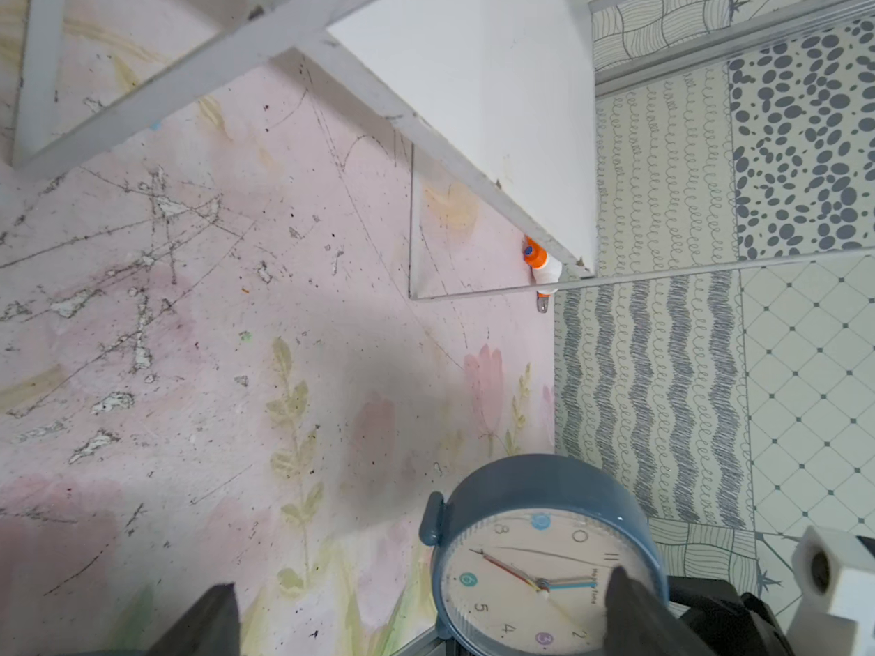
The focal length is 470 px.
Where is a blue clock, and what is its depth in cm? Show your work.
Position in the image: (534, 531)
Edges: (433, 594), (653, 544)
Span in pixels = √((653 - 433)² + (594 - 544)²) = 226 px
Physical span ≈ 12.5 cm
Distance from the camera = focal length × physical span / span in pixels = 470 × 12.5 / 226 = 26.0 cm
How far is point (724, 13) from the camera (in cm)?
70.6
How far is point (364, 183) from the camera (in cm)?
38.0
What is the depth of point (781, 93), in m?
0.705
